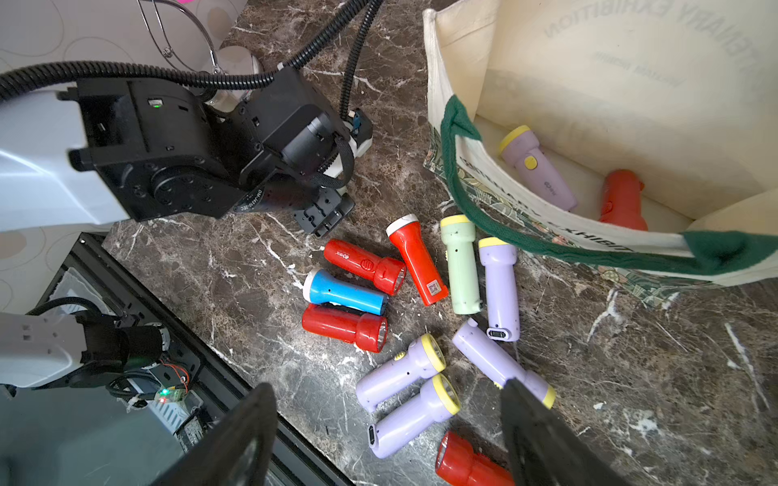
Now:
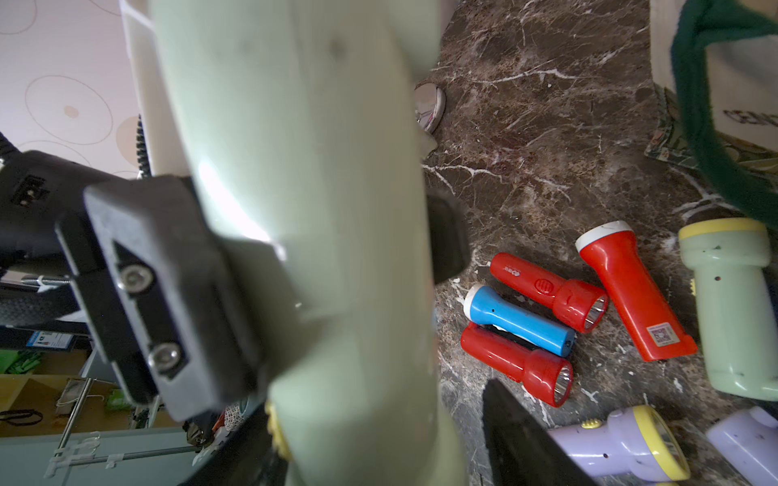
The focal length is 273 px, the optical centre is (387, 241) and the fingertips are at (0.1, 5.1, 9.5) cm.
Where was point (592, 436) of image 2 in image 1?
[400, 364]
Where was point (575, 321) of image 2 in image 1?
[387, 287]
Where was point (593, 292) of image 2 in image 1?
[398, 265]
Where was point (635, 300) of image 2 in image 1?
[420, 267]
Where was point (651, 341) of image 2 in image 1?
[428, 292]
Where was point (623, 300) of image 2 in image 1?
[413, 268]
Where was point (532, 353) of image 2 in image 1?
[361, 318]
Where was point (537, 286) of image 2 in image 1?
[362, 265]
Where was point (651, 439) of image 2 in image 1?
[429, 352]
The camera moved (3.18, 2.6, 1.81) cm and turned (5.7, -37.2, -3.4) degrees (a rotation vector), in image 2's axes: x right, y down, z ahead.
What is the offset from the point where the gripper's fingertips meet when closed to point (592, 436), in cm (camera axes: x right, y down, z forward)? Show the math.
In image 1: (400, 364)
Lens distortion: small
Corrected for the turn = (400, 364) rotated by (-5.7, 37.2, 3.4) degrees = (611, 450)
Disparity in x = 611 − 592 = 19 px
Pixels from centre = 611 − 387 = 224 px
Depth = (focal length × move right − pixels from centre × move ahead) / disparity = (273 × 3.18 − 224 × 1.81) / 19 = (868.14 − 405.44) / 19 = 462.7 / 19 = 24.4 cm
Right of the camera ≈ 18.4 cm
Down from the camera ≈ 16.4 cm
Offset = (right, down, depth) − fingertips = (18.4, 16.4, 24.4) − (0.1, 5.1, 9.5) = (18.3, 11.3, 14.9) cm
Would the fingertips close on that exact spot? no
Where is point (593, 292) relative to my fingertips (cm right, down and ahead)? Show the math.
In image 1: (398, 265)
Lens distortion: small, but non-square pixels can throw off triangulation
Depth by eye ≈ 26.3 cm
Right of the camera ≈ 19.9 cm
Down from the camera ≈ 4.6 cm
Offset = (right, down, depth) − fingertips = (19.9, 4.6, 26.3) − (0.1, 5.1, 9.5) = (19.8, -0.5, 16.8) cm
Would the fingertips close on that exact spot? no
